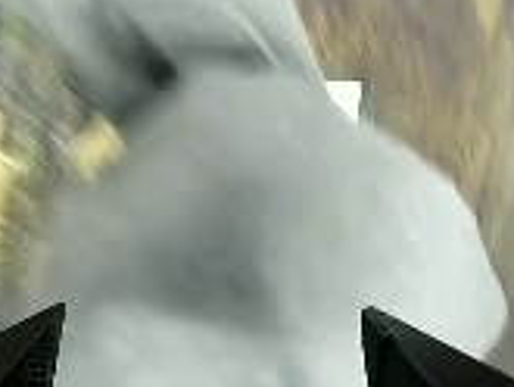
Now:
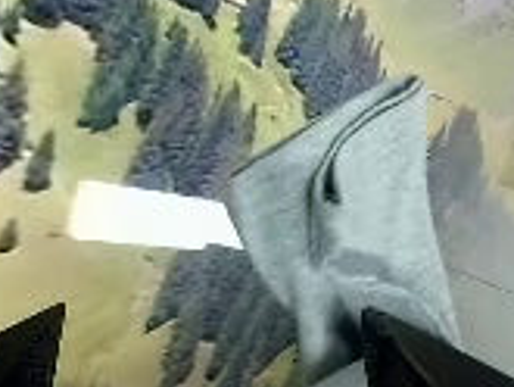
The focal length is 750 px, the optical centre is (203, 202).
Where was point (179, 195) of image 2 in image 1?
out of view
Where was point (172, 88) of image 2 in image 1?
out of view
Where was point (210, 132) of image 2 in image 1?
out of view
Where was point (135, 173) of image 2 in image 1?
out of view
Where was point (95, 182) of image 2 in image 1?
out of view
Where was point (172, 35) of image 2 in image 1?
out of view
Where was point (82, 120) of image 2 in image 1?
out of view
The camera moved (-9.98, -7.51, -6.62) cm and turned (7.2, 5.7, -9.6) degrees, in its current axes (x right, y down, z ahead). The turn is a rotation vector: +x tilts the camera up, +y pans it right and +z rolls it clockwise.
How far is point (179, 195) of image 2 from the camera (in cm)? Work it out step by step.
In image 1: out of view, so can't triangulate
Depth: about 26.6 cm
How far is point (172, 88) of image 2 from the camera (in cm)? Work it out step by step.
In image 1: out of view, so can't triangulate
Depth: about 25.0 cm
